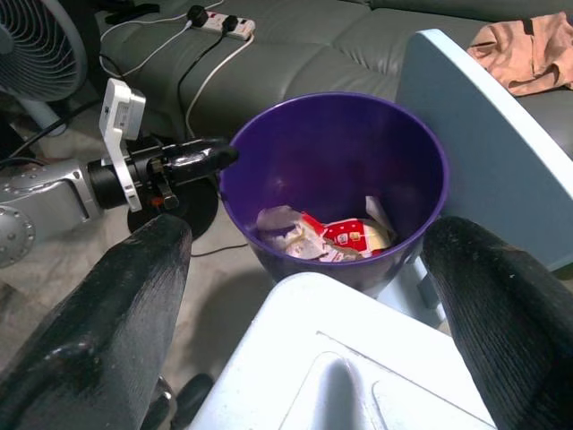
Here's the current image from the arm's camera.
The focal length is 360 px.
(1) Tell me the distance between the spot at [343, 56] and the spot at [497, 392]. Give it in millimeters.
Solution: 877
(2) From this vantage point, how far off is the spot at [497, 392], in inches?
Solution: 2.8
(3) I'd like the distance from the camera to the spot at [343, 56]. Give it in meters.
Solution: 0.847
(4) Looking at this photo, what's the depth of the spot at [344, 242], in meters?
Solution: 0.617
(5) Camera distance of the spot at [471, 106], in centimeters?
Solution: 42.8
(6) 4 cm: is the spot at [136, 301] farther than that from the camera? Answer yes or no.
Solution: Yes
